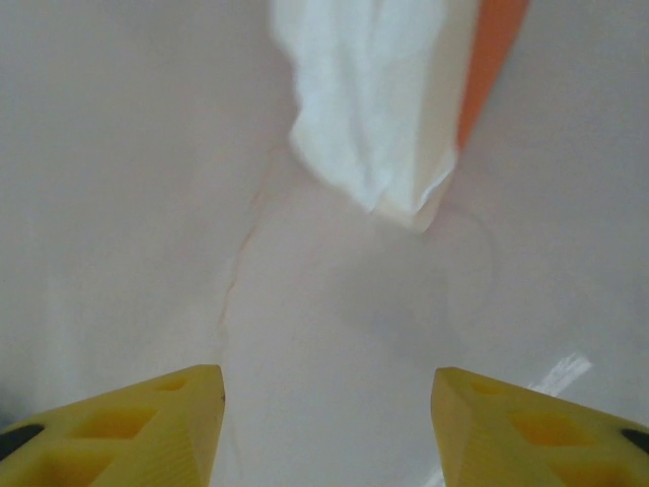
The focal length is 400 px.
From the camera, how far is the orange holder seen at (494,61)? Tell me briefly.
About 0.197 m from the camera.

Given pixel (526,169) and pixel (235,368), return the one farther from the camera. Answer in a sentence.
The farther one is pixel (235,368).

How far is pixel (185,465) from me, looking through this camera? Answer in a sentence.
I'd say 0.071 m.

